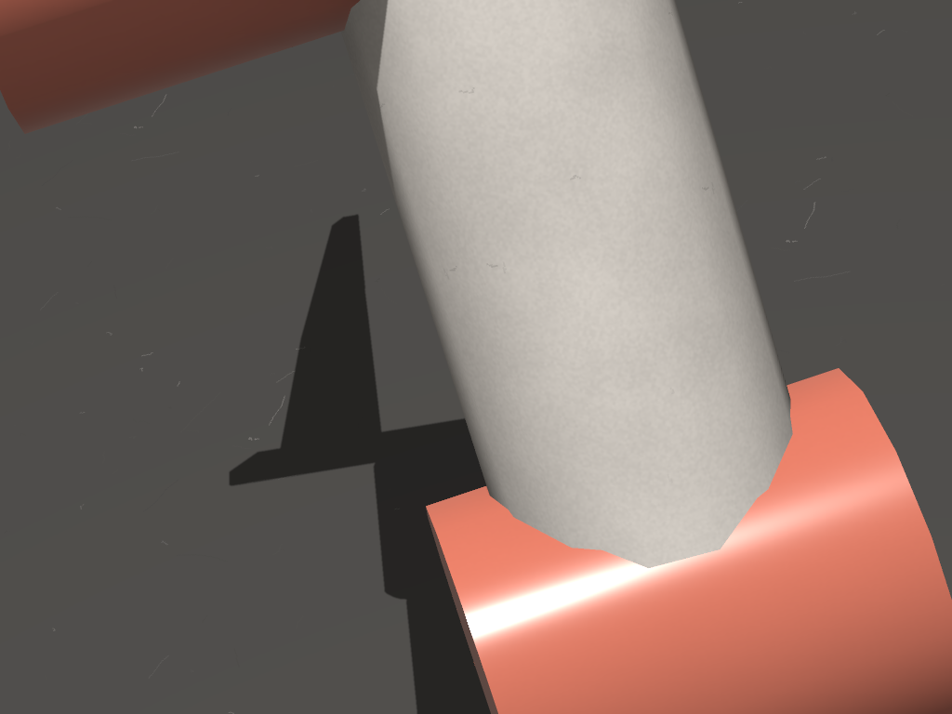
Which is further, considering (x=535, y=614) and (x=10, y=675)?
(x=10, y=675)

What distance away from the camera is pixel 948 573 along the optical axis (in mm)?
739

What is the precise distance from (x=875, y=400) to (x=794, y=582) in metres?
0.36

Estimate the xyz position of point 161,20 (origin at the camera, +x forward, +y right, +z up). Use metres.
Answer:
(0.423, -0.048, 0.051)

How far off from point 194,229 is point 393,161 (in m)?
0.48

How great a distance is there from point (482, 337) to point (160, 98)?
21.69 inches

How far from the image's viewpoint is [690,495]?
44.4 centimetres

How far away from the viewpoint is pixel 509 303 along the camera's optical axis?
43.9 centimetres

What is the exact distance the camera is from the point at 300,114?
0.95 m

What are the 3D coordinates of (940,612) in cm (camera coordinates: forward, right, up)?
(44.5, 7.5, -4.1)

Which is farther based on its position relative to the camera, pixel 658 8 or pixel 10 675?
pixel 10 675

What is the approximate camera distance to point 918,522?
44.6cm

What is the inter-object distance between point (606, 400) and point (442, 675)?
0.32 metres

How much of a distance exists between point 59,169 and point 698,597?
554mm

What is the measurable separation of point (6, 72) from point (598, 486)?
11.4 centimetres

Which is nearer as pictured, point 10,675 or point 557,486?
point 557,486

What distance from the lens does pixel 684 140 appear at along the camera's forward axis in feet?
1.44

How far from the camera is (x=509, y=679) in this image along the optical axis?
441 millimetres

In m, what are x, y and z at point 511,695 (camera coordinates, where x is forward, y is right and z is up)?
(0.441, 0.006, -0.054)

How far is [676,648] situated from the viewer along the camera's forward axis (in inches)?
17.43

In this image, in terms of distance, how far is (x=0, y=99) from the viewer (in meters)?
1.00
